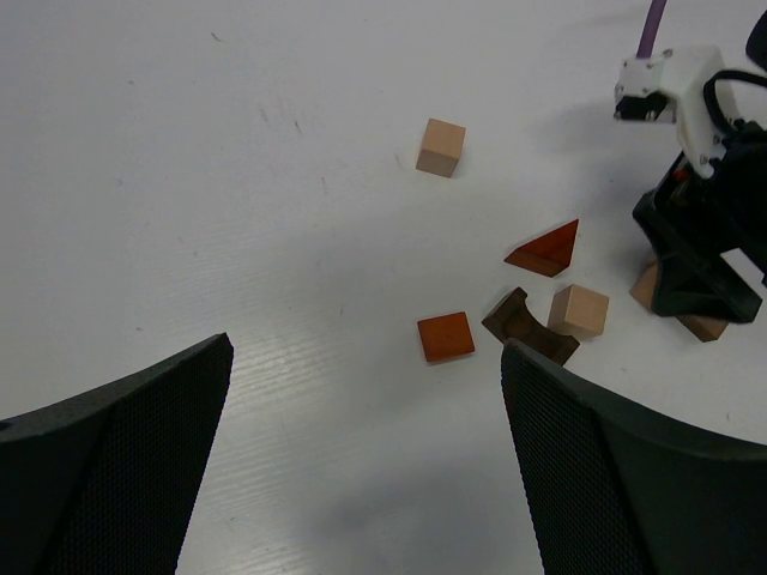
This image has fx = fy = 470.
Along where the gripper points, the separation between its tips and the reddish-brown cube at pixel [446, 337] is 10.6 centimetres.
Counting only the direction the gripper points, the lone tan cube at pixel [441, 147] is ahead of the jaw tips by 23.3 centimetres.
Compared with the jaws, the lone tan cube at pixel [441, 147] is off to the right.
Measured left/right from the fingertips, the reddish-brown cube at pixel [446, 337] sits 5.0 centimetres right.
